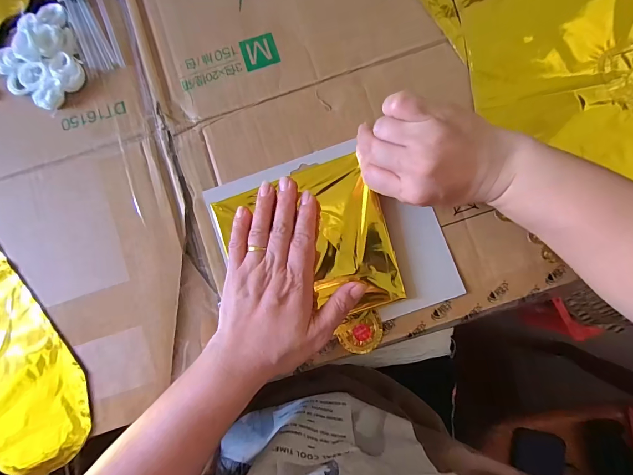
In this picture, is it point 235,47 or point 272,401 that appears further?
point 272,401

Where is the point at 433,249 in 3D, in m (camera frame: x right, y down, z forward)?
(0.105, 0.010, 0.303)

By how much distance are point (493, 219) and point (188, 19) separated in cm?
35.0

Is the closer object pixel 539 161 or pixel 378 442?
pixel 539 161

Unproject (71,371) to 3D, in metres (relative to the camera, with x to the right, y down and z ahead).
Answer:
(-0.217, 0.119, 0.297)

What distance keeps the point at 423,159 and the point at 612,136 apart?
0.204 metres

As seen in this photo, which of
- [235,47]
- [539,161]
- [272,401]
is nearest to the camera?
[539,161]

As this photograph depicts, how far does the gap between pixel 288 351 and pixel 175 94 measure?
0.264 meters

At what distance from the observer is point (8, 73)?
1.068 ft

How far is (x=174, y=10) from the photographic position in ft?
1.106

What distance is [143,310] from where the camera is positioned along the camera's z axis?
300 millimetres

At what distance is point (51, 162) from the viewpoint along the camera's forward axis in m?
0.323

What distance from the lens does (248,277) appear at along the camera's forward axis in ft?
0.920

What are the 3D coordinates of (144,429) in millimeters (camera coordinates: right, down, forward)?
(-121, 136, 238)

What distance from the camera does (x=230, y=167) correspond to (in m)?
0.315

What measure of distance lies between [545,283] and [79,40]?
1.625 feet

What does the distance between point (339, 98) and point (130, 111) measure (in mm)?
202

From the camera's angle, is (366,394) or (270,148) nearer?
(270,148)

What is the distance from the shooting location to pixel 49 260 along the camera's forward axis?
0.314 m

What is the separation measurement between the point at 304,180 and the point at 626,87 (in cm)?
30.7

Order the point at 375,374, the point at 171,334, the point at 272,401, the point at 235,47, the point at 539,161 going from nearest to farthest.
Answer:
1. the point at 539,161
2. the point at 171,334
3. the point at 235,47
4. the point at 272,401
5. the point at 375,374

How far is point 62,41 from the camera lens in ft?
1.071

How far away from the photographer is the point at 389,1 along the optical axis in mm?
326
